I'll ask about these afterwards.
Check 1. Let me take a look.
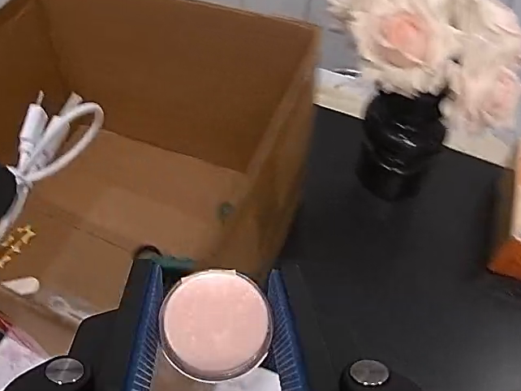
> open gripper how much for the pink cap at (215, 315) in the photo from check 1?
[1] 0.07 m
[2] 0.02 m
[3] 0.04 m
[2] 0.02 m
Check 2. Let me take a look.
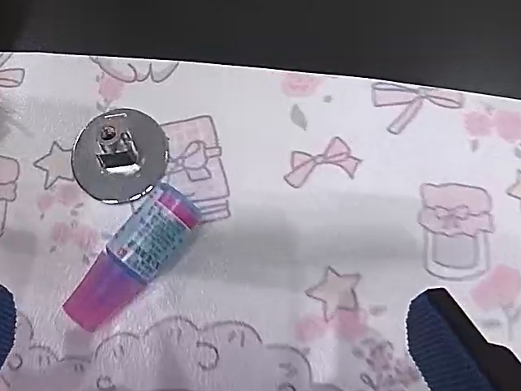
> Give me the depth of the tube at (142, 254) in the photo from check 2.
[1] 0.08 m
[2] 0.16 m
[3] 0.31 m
[2] 0.16 m
